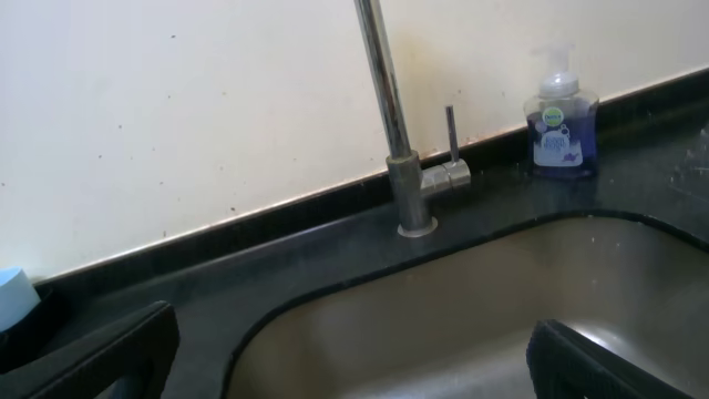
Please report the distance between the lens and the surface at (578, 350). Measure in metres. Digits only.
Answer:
0.078
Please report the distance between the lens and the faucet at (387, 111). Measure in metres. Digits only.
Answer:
0.368
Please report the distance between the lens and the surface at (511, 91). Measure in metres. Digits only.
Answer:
0.472
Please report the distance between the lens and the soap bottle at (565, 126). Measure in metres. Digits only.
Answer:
0.409
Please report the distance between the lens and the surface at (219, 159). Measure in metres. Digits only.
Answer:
0.456
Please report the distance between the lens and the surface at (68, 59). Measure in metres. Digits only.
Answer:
0.395
